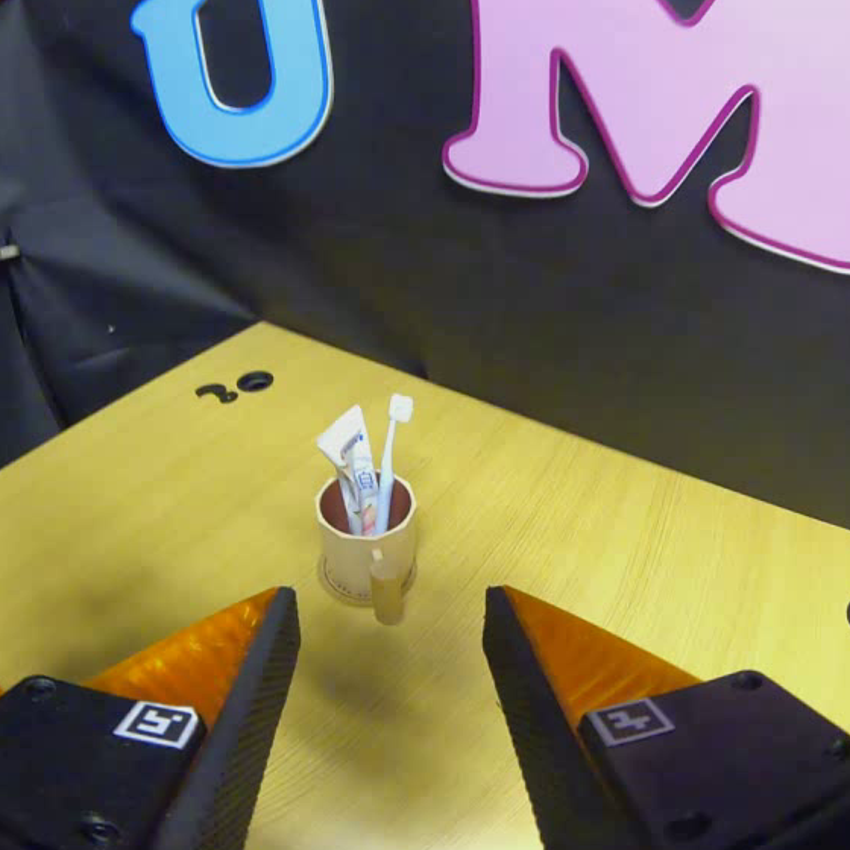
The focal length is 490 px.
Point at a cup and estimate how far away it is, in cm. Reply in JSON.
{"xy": [346, 559], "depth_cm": 35.0}
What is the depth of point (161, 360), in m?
0.86
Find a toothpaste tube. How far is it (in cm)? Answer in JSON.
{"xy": [346, 437], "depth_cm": 34.1}
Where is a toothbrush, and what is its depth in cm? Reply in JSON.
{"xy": [387, 491], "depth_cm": 35.7}
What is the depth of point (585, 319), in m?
0.39
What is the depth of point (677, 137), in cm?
24.2
